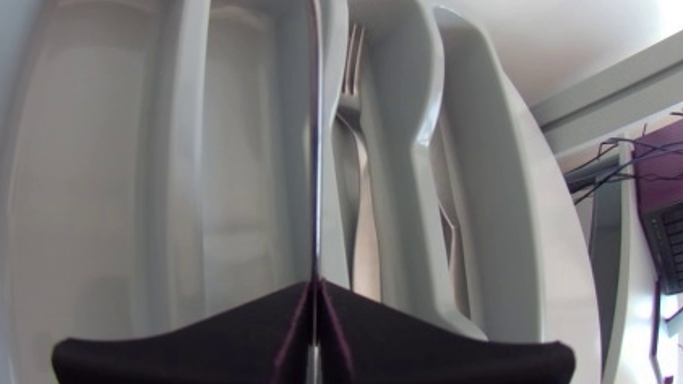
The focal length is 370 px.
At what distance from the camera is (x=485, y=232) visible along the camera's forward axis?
0.725 ft

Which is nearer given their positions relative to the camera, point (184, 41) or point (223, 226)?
point (184, 41)

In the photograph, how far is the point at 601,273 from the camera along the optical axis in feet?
1.872

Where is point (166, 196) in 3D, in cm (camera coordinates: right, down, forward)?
(-4.9, 0.1, 9.5)

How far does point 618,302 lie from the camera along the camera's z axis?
468mm

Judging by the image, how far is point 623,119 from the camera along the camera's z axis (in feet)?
1.019

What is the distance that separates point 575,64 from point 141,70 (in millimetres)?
798

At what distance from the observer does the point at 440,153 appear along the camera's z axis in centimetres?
23.9

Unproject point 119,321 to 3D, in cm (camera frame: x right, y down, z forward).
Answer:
(-8.4, 5.0, 11.6)

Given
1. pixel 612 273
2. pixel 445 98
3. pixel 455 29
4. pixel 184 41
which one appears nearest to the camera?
pixel 184 41

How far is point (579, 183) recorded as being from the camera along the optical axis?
83.7 centimetres

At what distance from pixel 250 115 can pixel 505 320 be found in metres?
0.187

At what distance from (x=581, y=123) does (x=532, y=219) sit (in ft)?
0.798

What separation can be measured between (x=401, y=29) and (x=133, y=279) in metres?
0.187

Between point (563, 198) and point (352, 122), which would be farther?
point (563, 198)

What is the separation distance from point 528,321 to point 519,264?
0.035 metres

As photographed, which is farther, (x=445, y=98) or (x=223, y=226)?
(x=445, y=98)

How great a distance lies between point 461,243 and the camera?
226mm

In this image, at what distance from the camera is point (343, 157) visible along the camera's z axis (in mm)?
192

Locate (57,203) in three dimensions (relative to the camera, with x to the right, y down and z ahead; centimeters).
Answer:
(-11.2, 0.5, 11.4)

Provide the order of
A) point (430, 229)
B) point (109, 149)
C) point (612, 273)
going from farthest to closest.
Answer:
point (612, 273) → point (430, 229) → point (109, 149)

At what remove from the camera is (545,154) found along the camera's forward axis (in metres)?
0.363

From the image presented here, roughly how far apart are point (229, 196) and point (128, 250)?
0.158 ft
